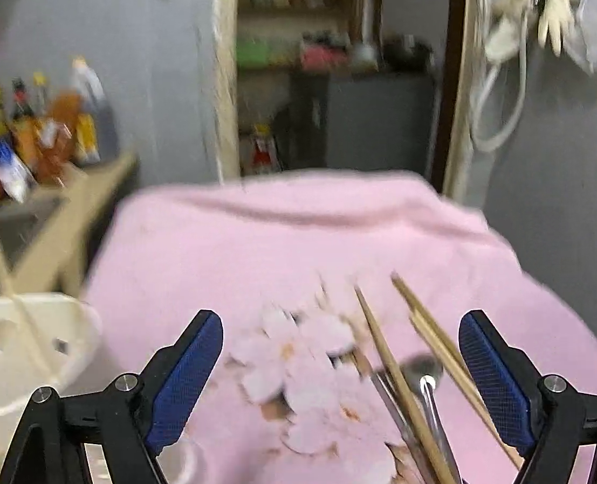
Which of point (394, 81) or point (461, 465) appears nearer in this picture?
point (461, 465)

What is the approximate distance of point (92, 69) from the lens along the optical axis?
58.3 centimetres

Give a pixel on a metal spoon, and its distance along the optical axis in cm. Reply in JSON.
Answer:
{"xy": [425, 372], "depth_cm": 22.5}

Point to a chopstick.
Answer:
(6,286)

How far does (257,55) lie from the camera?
165.7 centimetres

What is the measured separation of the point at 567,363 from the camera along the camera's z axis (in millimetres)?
200

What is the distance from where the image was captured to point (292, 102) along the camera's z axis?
1.496 m

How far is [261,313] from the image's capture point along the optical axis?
28.6cm

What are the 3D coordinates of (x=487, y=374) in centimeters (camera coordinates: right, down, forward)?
(5.2, 3.8, 7.7)

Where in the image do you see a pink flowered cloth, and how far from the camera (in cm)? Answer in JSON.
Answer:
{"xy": [281, 249], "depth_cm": 36.3}

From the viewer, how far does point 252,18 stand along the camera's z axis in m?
1.659

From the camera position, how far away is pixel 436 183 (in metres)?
1.087

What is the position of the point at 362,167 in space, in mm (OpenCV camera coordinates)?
(254, -299, 1291)

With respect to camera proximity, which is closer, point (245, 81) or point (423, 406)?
point (423, 406)

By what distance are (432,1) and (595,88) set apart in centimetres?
88.8

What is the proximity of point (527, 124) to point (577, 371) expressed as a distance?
84.3 cm

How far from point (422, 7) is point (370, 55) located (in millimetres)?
353

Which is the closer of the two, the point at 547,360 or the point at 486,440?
the point at 486,440

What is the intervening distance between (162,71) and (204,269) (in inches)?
21.99

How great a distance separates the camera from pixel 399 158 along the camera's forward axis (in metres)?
1.319
